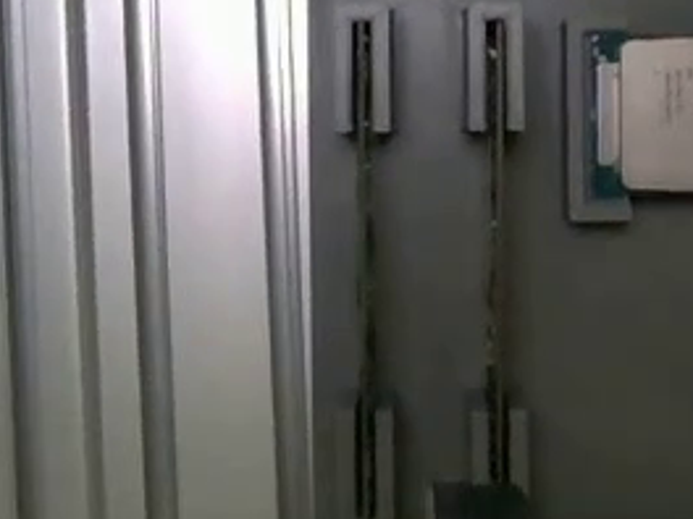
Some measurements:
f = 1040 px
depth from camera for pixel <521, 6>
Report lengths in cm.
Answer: About 26.6 centimeters
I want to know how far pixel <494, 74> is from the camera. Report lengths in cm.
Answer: About 27.2 centimeters
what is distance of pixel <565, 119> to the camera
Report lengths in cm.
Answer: About 28.6 centimeters
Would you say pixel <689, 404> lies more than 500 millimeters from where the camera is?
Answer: No
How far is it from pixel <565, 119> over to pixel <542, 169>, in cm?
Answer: About 1.7 centimeters
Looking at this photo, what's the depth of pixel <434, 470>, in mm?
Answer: About 306 millimeters
